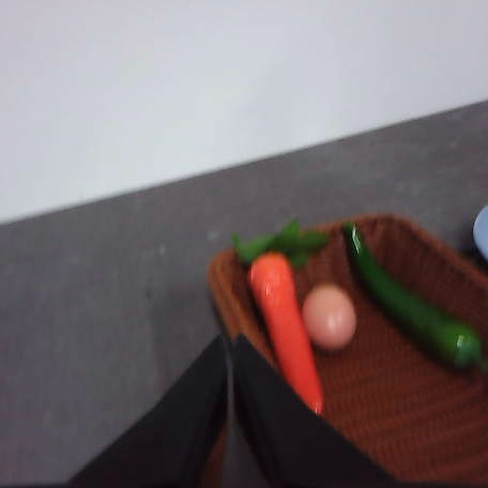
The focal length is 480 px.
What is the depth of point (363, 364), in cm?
37.7
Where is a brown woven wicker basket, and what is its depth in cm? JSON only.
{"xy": [479, 425], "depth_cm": 32.1}
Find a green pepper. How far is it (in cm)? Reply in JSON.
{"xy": [410, 315], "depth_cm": 38.3}
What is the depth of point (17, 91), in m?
0.654
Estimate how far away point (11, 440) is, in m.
0.384
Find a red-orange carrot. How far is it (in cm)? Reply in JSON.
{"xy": [287, 329], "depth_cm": 37.4}
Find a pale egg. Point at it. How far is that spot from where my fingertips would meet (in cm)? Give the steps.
Where the fingertips would meet: at (234, 348), depth ≈ 12.3 cm
Pale egg: at (329, 315), depth ≈ 38.0 cm
Ahead = object depth − fingertip depth = 38.0 − 12.3 = 25.7 cm
Right of the fingertips ≈ 7.6 cm
Down from the fingertips ≈ 3.6 cm
Total distance = √(ahead² + right² + down²) = √(25.7² + 7.6² + 3.6²) = 27.0 cm
